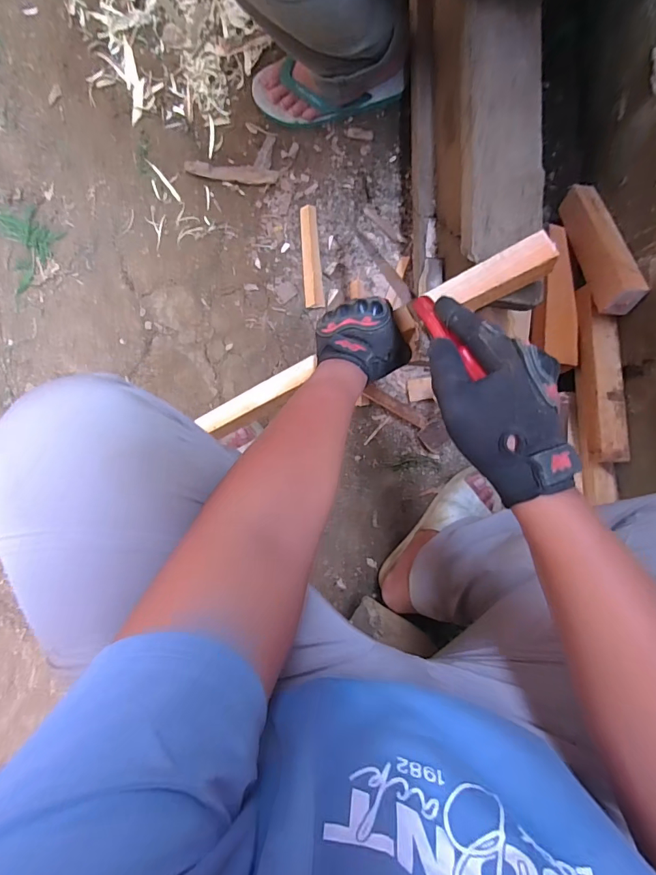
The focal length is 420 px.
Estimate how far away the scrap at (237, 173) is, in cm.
76.1
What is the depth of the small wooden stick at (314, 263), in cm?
76.1
